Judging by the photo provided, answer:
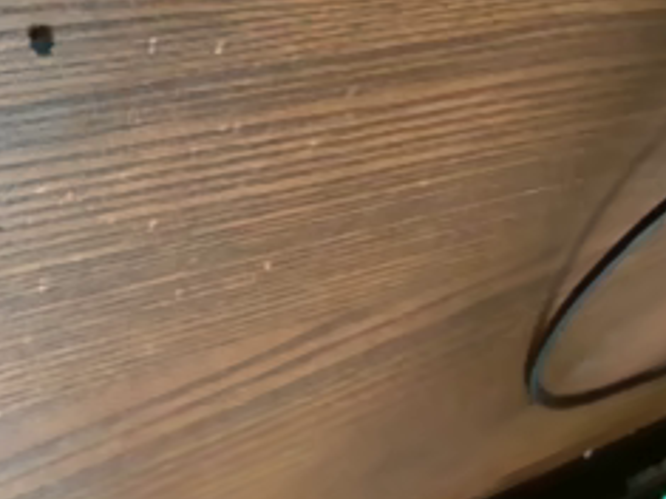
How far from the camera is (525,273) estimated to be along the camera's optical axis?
0.291 m

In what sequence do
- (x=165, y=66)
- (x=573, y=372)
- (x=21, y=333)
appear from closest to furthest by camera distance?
1. (x=165, y=66)
2. (x=21, y=333)
3. (x=573, y=372)

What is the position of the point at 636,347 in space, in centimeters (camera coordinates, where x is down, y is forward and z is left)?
(4.2, 40.4, -13.1)

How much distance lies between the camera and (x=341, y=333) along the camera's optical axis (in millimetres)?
260

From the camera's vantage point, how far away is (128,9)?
0.144 metres

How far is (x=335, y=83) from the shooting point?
182 mm

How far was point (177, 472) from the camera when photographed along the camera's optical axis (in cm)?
27.4

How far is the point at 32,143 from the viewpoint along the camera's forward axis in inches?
6.10

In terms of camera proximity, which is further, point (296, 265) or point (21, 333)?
point (296, 265)

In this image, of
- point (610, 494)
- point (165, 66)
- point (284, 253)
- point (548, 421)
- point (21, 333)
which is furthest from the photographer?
point (610, 494)

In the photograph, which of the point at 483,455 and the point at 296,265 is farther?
the point at 483,455

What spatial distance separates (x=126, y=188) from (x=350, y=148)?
51 mm

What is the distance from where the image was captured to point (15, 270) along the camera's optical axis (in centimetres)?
17.6

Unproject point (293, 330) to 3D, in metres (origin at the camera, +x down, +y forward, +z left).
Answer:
(0.021, 0.246, 0.011)

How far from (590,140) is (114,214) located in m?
0.135

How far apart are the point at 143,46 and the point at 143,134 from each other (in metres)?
0.020

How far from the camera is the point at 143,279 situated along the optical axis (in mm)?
197

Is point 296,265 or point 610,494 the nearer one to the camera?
point 296,265

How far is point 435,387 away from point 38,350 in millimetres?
161

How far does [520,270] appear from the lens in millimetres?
288

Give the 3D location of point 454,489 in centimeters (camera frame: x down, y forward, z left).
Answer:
(10.7, 42.2, -5.4)

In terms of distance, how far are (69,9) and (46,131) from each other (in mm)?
24

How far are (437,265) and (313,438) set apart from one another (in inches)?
3.15
